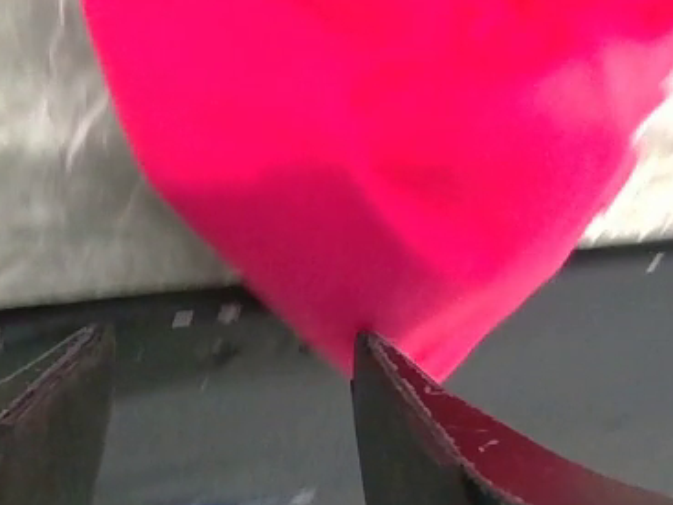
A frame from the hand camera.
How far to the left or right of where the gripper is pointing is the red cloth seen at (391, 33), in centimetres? Right: 3.1 cm.
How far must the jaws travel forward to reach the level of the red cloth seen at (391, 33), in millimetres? 39 mm.
